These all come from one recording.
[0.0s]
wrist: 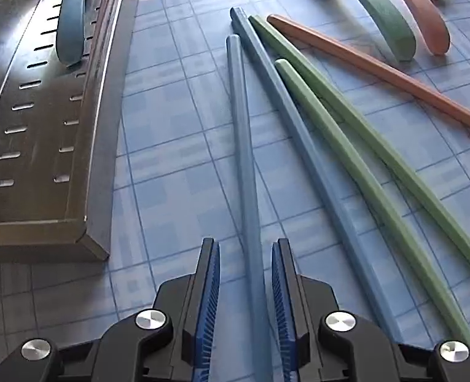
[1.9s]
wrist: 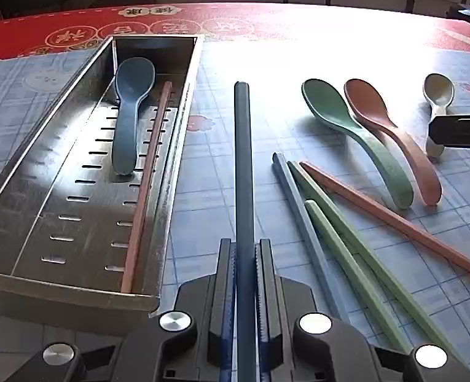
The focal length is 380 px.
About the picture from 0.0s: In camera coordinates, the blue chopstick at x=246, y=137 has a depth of 15.8cm.
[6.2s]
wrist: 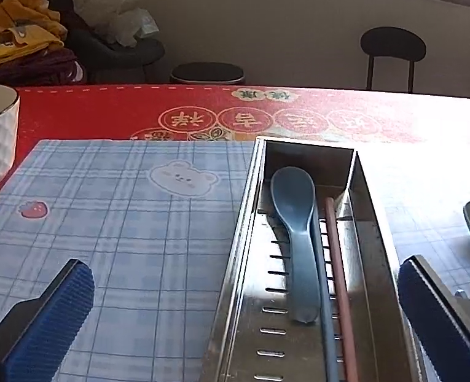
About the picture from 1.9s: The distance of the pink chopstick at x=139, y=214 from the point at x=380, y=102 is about 22.7cm.
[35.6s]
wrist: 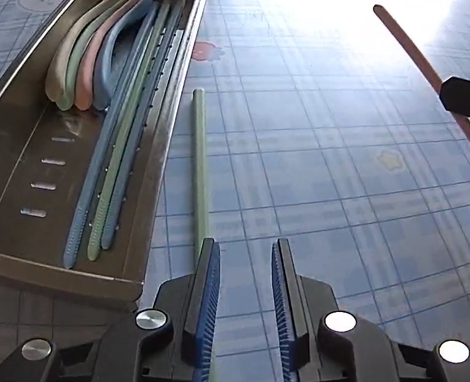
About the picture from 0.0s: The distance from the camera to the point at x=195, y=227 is 14.2cm.
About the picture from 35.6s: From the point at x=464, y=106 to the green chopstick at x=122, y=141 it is 17.6cm.
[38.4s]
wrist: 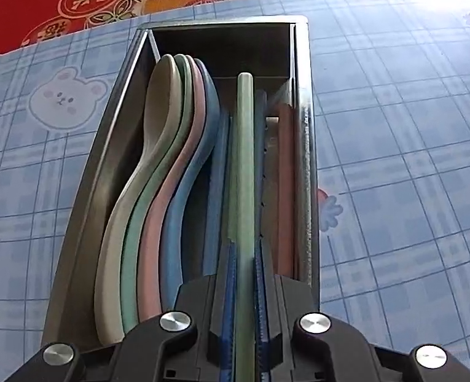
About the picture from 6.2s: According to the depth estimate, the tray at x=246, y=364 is 18.7cm from the camera.
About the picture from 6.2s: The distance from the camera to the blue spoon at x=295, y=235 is 26.4cm.
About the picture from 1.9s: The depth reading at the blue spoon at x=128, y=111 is 26.7cm.
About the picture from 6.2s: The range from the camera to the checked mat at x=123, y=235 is 27.2cm.
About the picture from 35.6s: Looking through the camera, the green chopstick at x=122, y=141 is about 19.2cm away.
